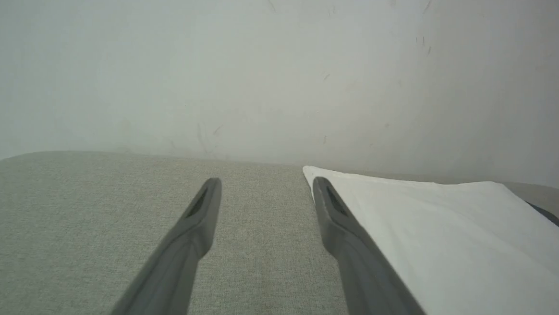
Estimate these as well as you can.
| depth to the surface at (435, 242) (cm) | 24.2 |
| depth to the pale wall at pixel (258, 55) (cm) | 40.4 |
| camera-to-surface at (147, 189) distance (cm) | 27.8 |
